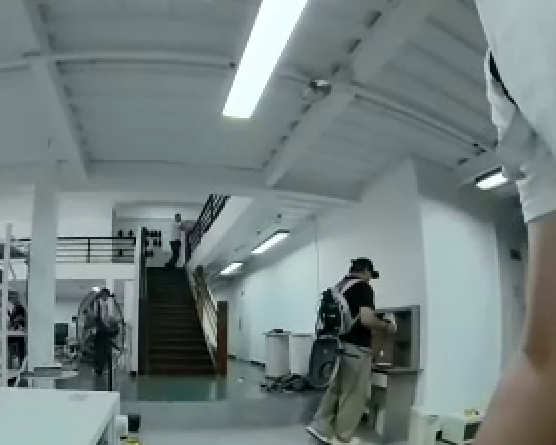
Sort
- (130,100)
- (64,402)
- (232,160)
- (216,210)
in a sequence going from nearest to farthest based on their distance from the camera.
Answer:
(64,402) < (130,100) < (232,160) < (216,210)

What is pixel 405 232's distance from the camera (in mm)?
3468

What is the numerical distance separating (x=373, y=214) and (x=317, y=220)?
1.120m

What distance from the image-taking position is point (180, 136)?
297.6cm

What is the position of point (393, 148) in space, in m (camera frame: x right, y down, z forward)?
(1.229, -0.805, 3.486)

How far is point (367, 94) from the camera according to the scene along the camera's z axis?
8.753 feet

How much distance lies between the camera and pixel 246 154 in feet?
11.217

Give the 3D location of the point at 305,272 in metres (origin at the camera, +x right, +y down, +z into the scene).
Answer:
(0.429, 0.725, 4.677)

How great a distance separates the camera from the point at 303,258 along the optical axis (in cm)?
476.6

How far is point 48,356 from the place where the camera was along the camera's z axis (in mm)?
2170

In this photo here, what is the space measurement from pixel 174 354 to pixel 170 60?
367.8 centimetres

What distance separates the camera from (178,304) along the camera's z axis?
13.992ft

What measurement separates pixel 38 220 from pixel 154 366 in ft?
8.637

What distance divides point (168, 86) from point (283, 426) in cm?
358.8

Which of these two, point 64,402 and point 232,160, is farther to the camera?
point 232,160

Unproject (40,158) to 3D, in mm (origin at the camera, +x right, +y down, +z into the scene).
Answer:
(-2404, -881, 2692)

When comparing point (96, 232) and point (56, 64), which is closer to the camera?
point (56, 64)

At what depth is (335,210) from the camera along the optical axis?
4.573m

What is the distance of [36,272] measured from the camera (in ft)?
7.791

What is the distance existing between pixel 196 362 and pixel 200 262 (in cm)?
154.4

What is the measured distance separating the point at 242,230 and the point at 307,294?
4.381ft

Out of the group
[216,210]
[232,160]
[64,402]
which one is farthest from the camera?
[216,210]

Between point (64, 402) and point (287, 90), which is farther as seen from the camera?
point (287, 90)
